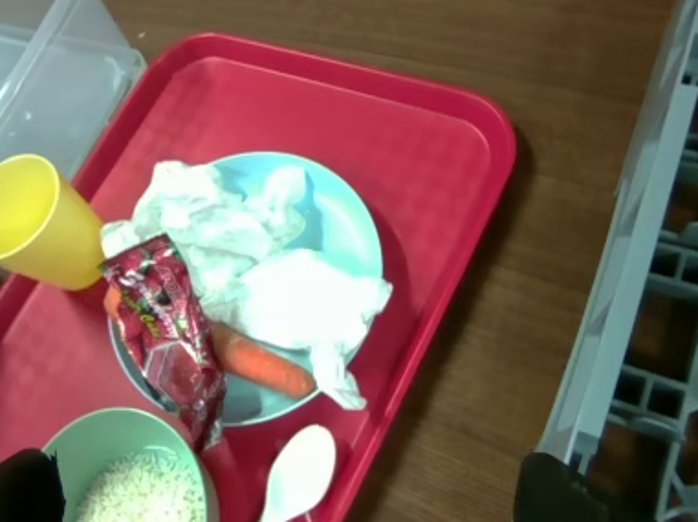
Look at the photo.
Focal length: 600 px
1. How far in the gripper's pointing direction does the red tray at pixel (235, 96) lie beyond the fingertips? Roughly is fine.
0.41 meters
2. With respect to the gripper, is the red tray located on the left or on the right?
Left
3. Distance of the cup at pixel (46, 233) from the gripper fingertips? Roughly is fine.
0.31 meters
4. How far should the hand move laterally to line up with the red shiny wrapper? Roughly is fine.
0.07 meters left
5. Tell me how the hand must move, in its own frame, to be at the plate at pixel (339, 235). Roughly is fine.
0.03 meters right, 0.07 meters down and 0.28 meters forward
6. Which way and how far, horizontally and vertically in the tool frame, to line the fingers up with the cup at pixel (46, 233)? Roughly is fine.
0.15 meters left and 0.06 meters down
